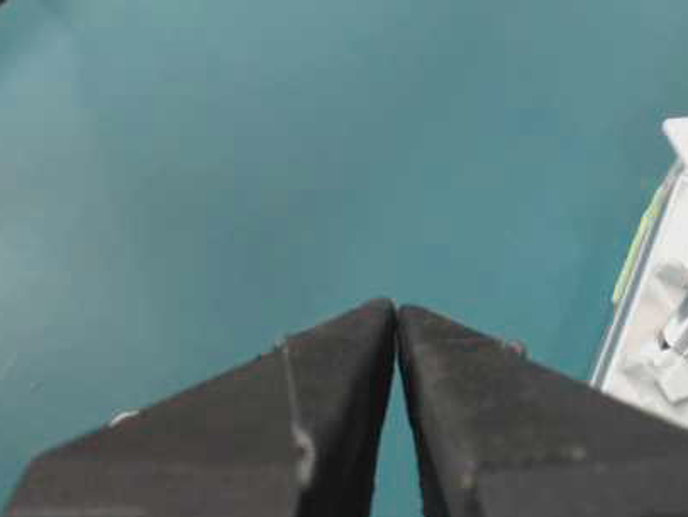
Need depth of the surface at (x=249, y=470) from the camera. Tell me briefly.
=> Its depth is about 81 mm.
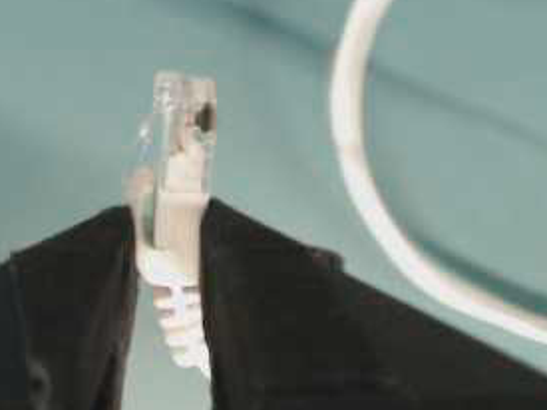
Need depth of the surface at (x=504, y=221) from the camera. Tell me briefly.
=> Its depth is about 243 mm.
